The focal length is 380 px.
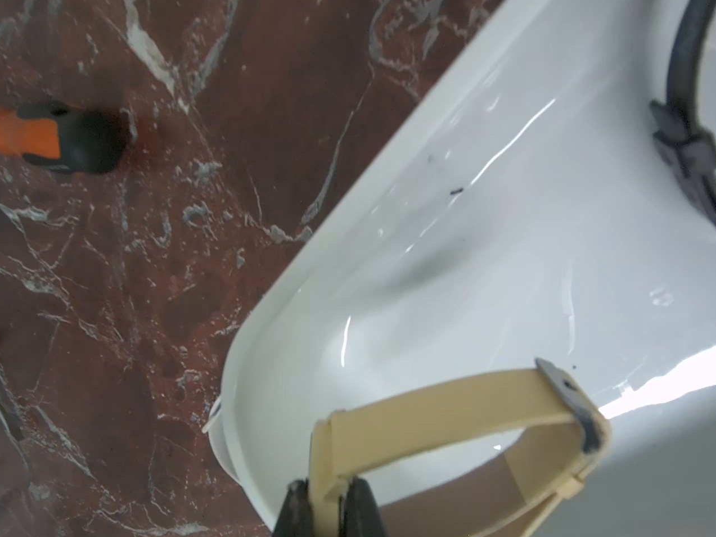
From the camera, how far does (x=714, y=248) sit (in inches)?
4.67

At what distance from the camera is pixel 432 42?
131mm

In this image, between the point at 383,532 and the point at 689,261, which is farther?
the point at 689,261

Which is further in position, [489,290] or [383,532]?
[489,290]

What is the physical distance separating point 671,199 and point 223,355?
0.188 metres

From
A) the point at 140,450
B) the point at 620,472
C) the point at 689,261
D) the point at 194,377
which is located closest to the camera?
the point at 689,261

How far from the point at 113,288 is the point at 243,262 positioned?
0.094 m

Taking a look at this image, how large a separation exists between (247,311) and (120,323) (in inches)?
3.65

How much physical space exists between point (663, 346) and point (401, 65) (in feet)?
0.399

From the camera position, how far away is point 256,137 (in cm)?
15.8

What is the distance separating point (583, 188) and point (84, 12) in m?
0.222

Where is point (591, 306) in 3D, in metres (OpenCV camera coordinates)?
(0.077, 0.012, 0.132)

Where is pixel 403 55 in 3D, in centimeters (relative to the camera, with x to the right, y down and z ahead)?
(1.5, -6.9, 13.4)

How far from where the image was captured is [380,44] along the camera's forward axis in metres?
0.136

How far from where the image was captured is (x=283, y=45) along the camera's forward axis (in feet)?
0.479

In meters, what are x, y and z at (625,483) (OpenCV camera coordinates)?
(0.095, 0.073, 0.142)

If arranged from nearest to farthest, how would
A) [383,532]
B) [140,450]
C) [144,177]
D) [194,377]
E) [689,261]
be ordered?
[383,532] → [689,261] → [144,177] → [194,377] → [140,450]

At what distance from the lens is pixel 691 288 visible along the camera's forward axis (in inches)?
4.83

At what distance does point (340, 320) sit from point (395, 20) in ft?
0.339

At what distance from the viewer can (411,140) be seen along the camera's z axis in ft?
0.247

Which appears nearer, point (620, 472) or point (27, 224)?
point (620, 472)

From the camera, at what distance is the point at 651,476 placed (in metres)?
0.139

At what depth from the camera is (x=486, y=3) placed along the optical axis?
0.406ft
